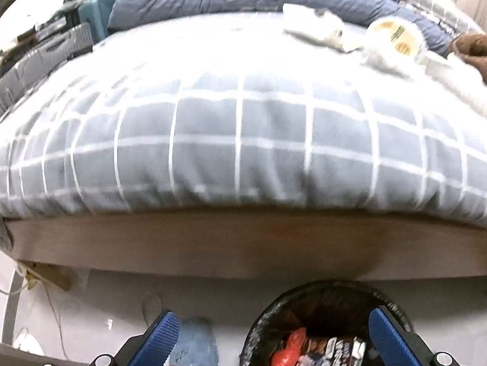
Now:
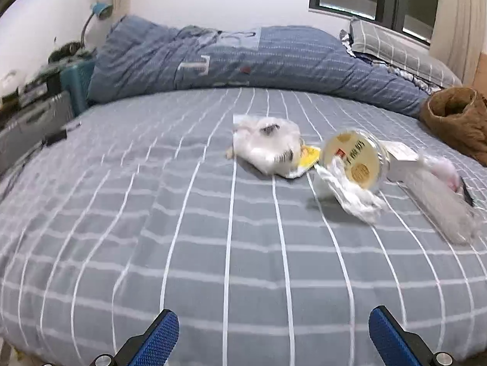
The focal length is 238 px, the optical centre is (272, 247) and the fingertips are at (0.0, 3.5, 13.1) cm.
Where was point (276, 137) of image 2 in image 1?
[326, 18]
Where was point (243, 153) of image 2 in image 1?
[297, 27]
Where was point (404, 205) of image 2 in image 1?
[440, 88]
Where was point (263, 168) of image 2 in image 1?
[316, 37]
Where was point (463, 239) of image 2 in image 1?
out of view
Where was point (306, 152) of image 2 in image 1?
[350, 40]
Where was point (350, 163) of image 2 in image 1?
[393, 42]
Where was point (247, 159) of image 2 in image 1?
[301, 33]
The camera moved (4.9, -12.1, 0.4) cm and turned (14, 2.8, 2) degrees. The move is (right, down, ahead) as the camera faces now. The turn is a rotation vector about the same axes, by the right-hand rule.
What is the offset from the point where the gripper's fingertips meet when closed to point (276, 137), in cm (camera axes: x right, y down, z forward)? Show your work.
Same point in image 1: (326, 18)
Lens distortion: too large to triangulate
Depth ≈ 28.0 cm
Right of the camera ≈ 0.5 cm
Down from the camera ≈ -13.9 cm
From the fingertips = (right, down, depth) - fingertips = (0.5, -13.9, 28.0) - (0.0, 3.5, 13.1) = (0.5, -17.4, 14.9) cm
Is that point where the fingertips would close? no
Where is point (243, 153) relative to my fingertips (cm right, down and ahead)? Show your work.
Same point in image 1: (297, 27)
Lens distortion: too large to triangulate
Depth ≈ 28.6 cm
Right of the camera ≈ -3.7 cm
Down from the camera ≈ -12.0 cm
From the fingertips = (right, down, depth) - fingertips = (-3.7, -12.0, 28.6) - (0.0, 3.5, 13.1) = (-3.7, -15.5, 15.5) cm
Is that point where the fingertips would close? no
